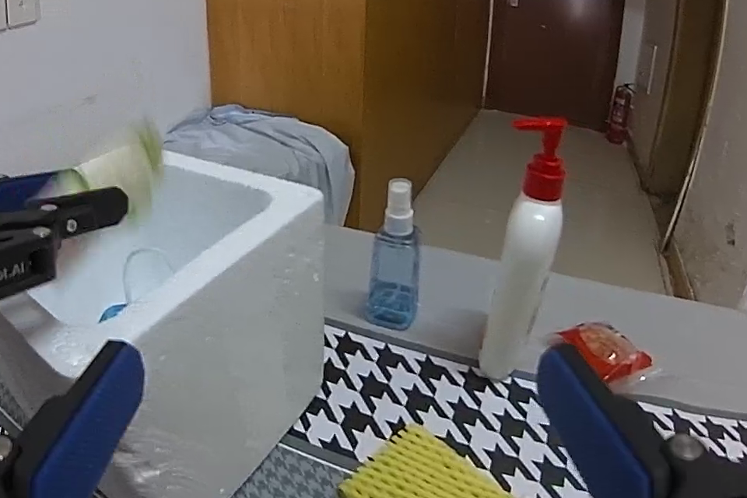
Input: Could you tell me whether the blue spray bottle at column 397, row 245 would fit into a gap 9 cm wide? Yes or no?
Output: yes
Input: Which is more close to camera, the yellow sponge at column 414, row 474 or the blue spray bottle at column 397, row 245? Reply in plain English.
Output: The yellow sponge is nearer.
